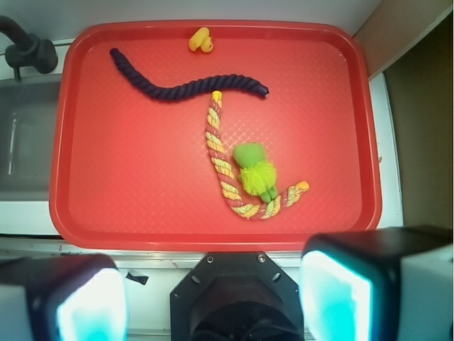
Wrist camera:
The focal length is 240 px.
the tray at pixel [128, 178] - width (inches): 16.1
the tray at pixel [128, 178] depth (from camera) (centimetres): 29.2
